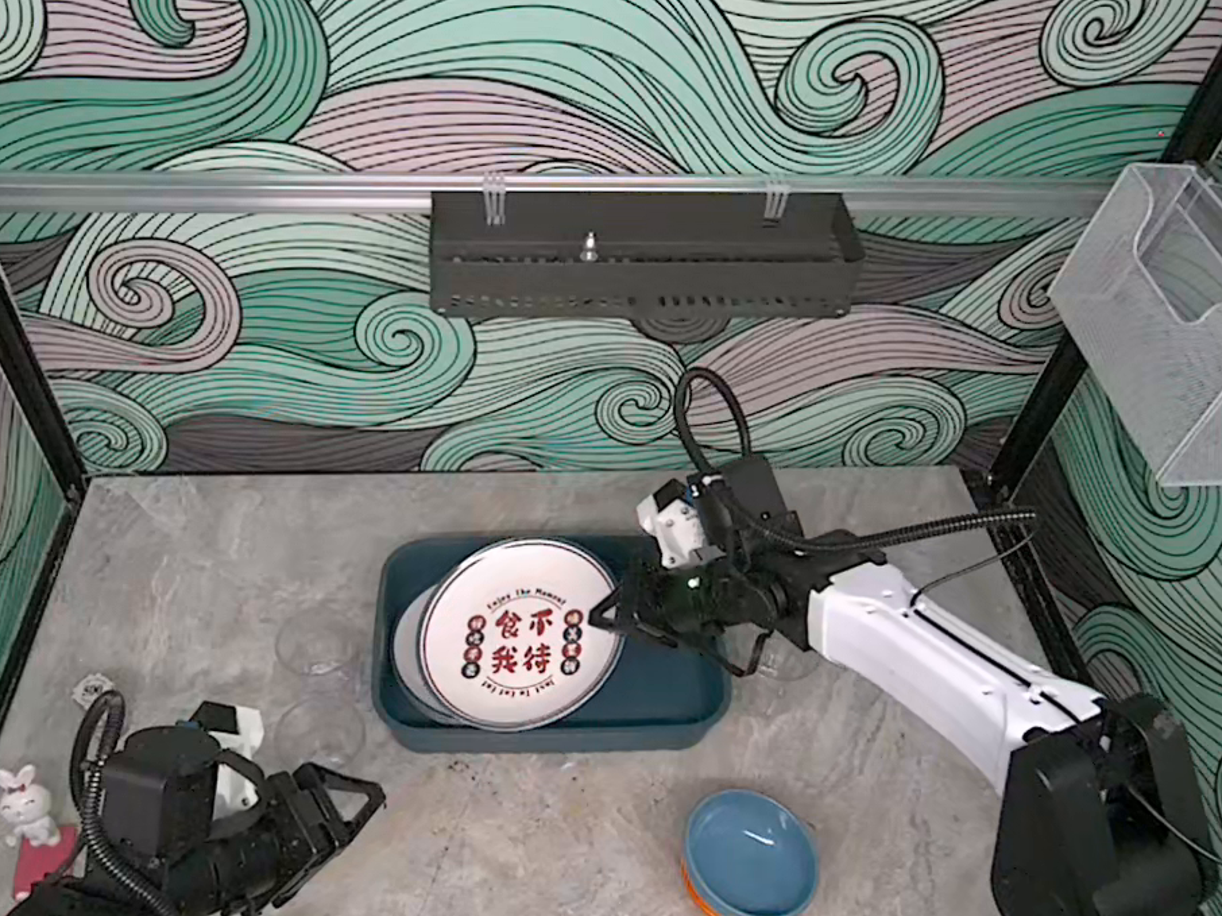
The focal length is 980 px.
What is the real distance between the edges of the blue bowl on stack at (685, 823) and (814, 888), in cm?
12.0
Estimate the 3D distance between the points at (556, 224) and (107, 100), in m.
0.442
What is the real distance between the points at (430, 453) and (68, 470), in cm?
46.2
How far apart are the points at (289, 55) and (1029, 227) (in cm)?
77.4
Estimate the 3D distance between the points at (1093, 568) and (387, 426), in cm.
84.8
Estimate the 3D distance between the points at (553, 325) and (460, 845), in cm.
57.8
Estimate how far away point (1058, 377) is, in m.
1.153
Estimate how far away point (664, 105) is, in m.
0.936
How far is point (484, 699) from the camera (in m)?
0.886
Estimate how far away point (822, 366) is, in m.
1.179
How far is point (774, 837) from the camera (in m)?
0.848
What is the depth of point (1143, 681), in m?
1.039
